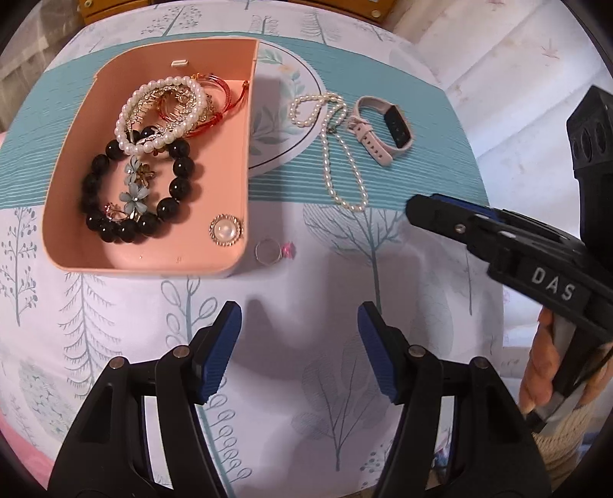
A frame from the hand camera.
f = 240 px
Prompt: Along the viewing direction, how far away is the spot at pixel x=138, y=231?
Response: 11.3 centimeters

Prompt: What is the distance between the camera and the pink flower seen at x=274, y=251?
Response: 14.2 centimeters

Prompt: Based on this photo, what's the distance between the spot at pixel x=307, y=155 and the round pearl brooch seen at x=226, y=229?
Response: 8.0 centimeters

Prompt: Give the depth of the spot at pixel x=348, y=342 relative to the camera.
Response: 14.2 centimeters

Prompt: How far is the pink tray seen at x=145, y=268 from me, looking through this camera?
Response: 11.8 centimeters

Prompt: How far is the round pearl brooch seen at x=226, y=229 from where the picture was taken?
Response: 13.5 centimeters

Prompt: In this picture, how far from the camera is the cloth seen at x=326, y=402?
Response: 13.0 centimeters

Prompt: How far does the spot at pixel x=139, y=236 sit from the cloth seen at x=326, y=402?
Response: 15.9 centimeters

